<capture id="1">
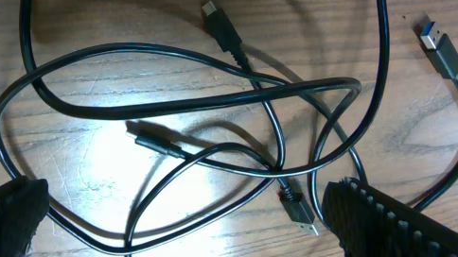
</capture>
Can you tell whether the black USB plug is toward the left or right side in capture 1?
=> right
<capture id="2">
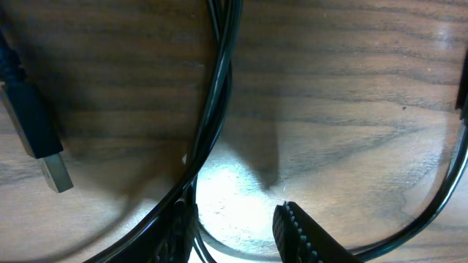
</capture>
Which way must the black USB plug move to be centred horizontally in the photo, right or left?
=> right
